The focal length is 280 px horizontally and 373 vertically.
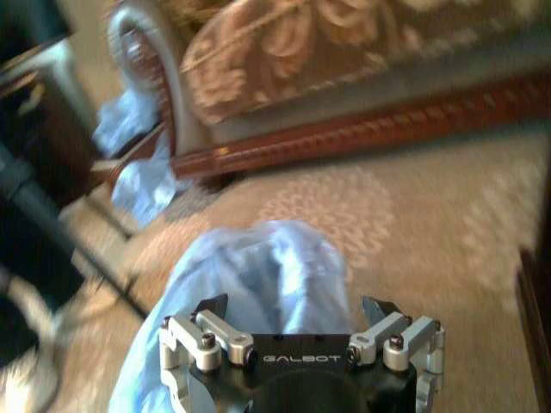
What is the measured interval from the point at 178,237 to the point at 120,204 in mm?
583

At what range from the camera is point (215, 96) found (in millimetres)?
848

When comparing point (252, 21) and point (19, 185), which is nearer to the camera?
point (19, 185)

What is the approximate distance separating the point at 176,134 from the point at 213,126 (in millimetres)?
186

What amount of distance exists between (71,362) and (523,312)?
1.11 metres

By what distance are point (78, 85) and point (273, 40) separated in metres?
2.16

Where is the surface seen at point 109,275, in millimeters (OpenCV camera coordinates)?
(-332, 94, 548)

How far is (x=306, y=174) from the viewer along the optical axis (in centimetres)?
101.4

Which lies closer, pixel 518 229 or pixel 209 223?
pixel 518 229

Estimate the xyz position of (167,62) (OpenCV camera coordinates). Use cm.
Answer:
(-38.1, -38.6, 95.8)

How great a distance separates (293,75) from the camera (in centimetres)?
72.9

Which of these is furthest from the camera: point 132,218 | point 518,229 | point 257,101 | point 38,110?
point 38,110

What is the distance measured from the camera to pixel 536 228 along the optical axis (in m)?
0.55

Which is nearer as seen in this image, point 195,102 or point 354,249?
point 354,249

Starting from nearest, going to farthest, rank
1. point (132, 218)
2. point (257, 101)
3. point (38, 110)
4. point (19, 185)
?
point (19, 185), point (257, 101), point (132, 218), point (38, 110)

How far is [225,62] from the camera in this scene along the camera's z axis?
0.80 metres

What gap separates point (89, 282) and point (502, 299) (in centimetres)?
113.0

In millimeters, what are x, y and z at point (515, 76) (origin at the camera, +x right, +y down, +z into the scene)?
(534, -230, 626)

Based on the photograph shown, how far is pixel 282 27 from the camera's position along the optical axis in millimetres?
698

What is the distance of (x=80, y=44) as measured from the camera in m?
2.20

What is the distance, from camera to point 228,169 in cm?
107.0

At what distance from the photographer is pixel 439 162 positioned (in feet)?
2.56

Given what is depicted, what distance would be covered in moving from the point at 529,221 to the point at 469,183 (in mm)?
147
